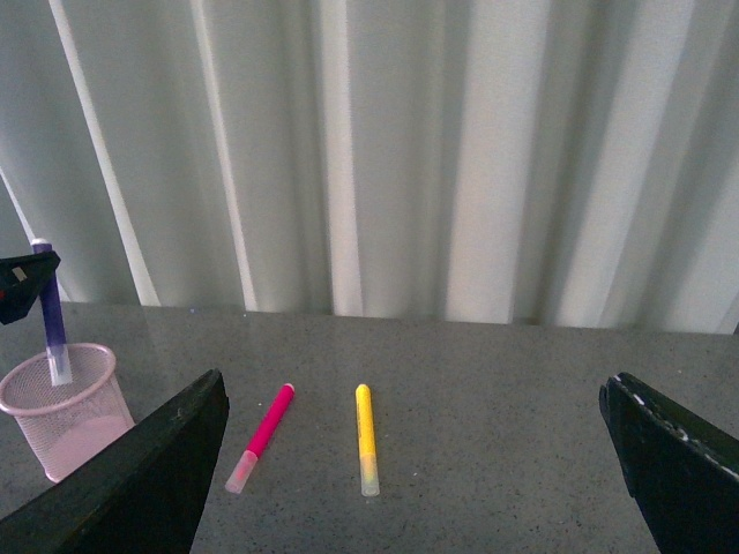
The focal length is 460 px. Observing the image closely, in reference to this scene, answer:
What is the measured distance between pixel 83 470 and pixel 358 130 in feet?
1.60

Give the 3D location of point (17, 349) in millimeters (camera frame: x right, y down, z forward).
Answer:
(-460, 86, 594)

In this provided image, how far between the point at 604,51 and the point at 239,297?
1.860 ft

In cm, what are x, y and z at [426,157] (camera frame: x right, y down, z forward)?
(7.0, -15.4, 56.3)

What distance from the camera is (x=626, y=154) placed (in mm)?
507

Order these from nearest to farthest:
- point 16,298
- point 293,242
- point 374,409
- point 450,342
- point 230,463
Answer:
point 16,298 < point 230,463 < point 374,409 < point 450,342 < point 293,242

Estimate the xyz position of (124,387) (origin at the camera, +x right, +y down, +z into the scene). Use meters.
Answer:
(-0.286, 0.122, 0.532)

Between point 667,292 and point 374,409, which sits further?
point 667,292

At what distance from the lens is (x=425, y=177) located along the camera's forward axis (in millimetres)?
576

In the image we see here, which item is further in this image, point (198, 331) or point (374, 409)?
point (198, 331)

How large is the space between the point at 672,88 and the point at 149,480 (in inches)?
23.06

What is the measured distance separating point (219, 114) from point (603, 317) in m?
0.55

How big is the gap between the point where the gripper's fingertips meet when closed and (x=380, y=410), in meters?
0.40

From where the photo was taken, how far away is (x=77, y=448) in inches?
15.63

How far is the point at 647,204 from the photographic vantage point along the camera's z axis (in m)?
0.55

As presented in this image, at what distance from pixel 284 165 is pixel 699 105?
0.48 meters

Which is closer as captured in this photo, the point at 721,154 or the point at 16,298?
the point at 16,298

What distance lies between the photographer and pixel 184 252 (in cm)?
66.6

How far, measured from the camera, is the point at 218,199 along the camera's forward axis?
24.86 inches

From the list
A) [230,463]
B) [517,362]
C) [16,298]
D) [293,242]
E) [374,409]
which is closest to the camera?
[16,298]

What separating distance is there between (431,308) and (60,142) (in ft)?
1.80

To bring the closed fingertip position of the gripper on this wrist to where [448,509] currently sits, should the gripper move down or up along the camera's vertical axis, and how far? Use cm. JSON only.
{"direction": "down", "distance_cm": 16.9}

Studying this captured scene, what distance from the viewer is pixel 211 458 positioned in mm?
92

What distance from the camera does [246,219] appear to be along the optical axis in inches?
23.25

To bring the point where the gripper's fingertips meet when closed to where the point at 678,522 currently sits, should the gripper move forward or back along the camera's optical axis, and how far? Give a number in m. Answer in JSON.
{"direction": "back", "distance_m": 0.022}

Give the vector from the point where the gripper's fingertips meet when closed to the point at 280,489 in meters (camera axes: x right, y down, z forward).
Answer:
(-0.087, 0.161, 0.304)

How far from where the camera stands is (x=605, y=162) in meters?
0.52
